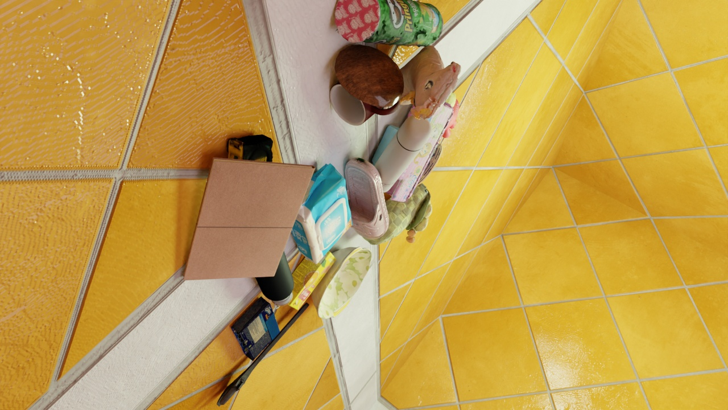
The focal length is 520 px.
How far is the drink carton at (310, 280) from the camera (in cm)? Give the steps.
Opposite edges: (329, 252), (289, 306)
Real size across the line of sight ~ 13.8 cm
Size in pixels = sqrt((329 - 289)**2 + (306 - 252)**2) = 67 px
Depth = focal length * real size / size in pixels = 520 * 13.8 / 67 = 107.1 cm
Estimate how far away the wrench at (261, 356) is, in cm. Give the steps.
Opposite edges: (308, 306), (217, 405)
Real size across the line of sight ~ 28.4 cm
Size in pixels = sqrt((308 - 217)**2 + (405 - 306)**2) = 134 px
Depth = focal length * real size / size in pixels = 520 * 28.4 / 134 = 110.2 cm
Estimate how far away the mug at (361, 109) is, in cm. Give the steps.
Opposite edges: (329, 90), (394, 111)
Real size across the line of sight ~ 10.7 cm
Size in pixels = sqrt((394 - 329)**2 + (111 - 90)**2) = 68 px
Depth = focal length * real size / size in pixels = 520 * 10.7 / 68 = 81.8 cm
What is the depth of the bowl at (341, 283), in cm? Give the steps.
Opposite edges: (360, 247), (322, 319)
Real size across the line of sight ~ 18.4 cm
Size in pixels = sqrt((360 - 322)**2 + (319 - 247)**2) = 81 px
Depth = focal length * real size / size in pixels = 520 * 18.4 / 81 = 118.1 cm
